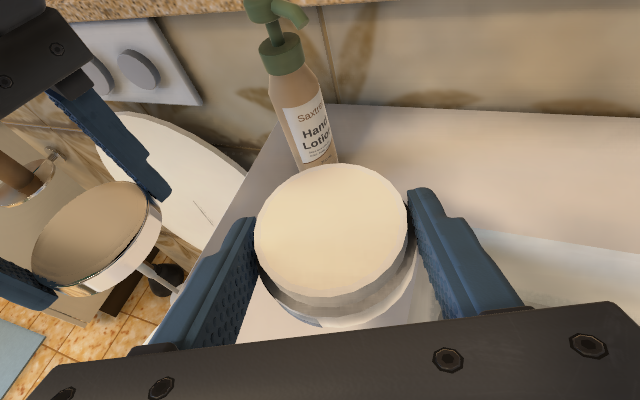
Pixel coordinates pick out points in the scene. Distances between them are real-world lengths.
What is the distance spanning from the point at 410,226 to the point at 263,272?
2.46 inches

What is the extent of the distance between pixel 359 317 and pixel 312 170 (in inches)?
2.54

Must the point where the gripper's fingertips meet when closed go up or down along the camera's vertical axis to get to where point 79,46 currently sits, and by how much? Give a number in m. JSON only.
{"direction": "up", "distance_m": 0.069}

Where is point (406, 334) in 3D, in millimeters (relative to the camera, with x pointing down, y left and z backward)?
(24, -15, -60)

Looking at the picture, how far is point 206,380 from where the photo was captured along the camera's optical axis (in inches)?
2.38

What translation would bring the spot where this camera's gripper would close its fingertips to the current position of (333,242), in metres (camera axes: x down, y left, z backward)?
(0.006, 0.001, 0.027)

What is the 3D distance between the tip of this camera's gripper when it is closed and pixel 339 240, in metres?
0.03

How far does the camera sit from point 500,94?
0.28 m

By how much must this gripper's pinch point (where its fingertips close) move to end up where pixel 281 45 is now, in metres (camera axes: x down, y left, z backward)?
(-0.103, 0.029, -0.051)

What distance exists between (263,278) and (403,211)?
0.06m

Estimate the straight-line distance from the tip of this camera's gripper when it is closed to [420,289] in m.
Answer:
0.10

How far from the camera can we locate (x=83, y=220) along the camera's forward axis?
0.19 metres

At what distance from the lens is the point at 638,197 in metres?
0.22

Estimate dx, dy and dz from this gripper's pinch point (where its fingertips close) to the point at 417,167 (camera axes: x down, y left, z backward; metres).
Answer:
(-0.037, -0.074, -0.125)

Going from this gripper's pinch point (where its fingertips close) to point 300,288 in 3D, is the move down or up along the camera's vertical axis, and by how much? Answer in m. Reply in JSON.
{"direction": "down", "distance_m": 0.021}

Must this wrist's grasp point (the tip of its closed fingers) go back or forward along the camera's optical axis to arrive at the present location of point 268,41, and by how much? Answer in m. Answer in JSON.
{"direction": "forward", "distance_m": 0.058}

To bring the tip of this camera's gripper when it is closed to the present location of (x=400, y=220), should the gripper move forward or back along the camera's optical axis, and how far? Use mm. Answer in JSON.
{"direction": "back", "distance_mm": 27}

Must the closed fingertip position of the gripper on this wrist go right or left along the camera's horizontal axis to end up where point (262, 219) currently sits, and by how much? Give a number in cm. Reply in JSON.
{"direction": "left", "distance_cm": 3.0}

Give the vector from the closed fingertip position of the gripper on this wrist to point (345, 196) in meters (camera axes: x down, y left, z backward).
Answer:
(-0.011, -0.005, 0.015)

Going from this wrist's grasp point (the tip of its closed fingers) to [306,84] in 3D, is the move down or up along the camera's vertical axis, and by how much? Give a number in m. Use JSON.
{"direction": "up", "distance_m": 0.085}
